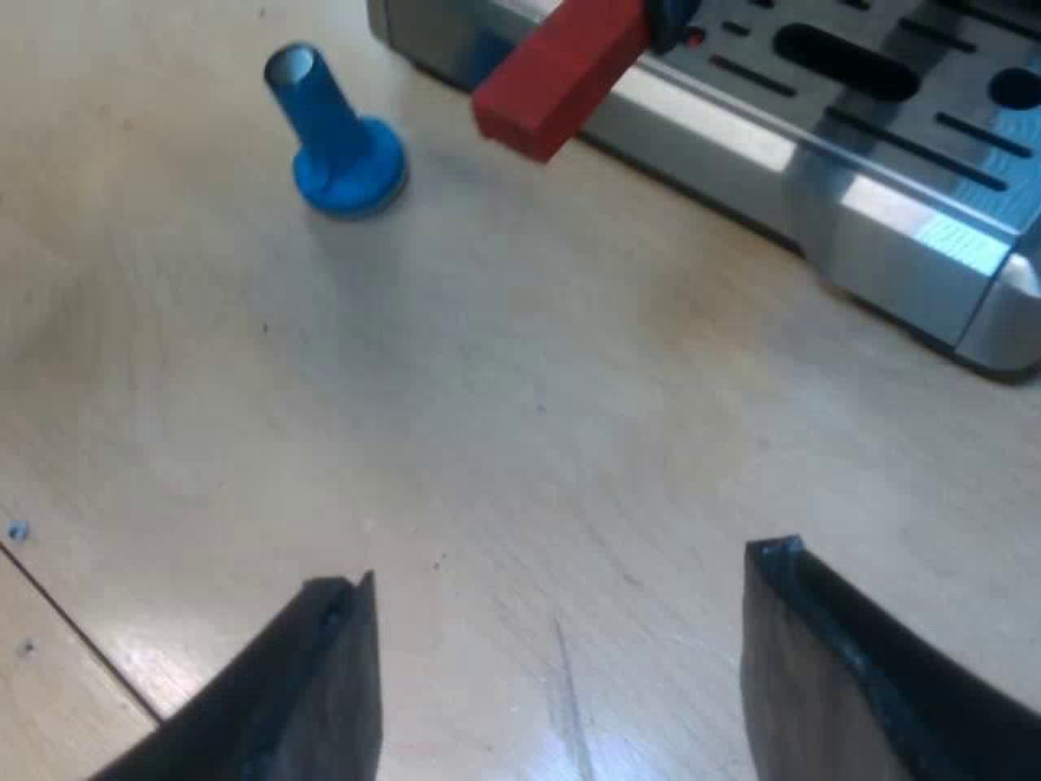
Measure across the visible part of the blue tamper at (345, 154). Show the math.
Actual size: about 7.3 cm
Edge pixels: (314, 48), (364, 215)
Size in pixels = sqrt((364 - 314)^2 + (215 - 48)^2) = 174 px
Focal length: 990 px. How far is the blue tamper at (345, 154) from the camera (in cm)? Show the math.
Depth = focal length * actual size / size in pixels = 990 * 7.3 / 174 = 41.5 cm
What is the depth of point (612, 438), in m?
0.378
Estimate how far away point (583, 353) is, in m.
0.396
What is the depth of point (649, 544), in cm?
35.8
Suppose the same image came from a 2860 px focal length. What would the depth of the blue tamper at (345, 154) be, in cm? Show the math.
Depth = focal length * actual size / size in pixels = 2860 * 7.3 / 174 = 120.0 cm
